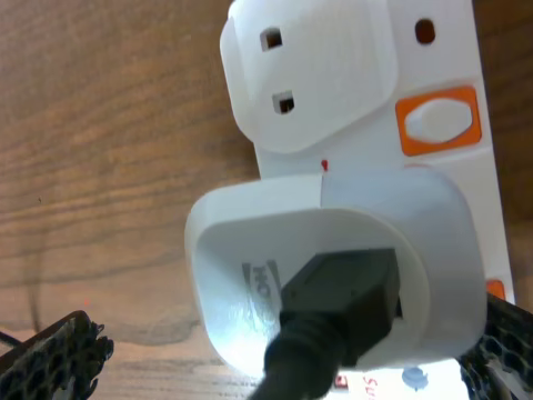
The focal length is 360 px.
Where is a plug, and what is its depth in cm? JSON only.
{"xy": [340, 296], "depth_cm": 4.9}
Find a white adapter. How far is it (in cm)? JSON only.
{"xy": [265, 222], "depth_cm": 7.9}
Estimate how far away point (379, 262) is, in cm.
6.1
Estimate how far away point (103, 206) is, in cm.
17.1
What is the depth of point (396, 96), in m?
0.094
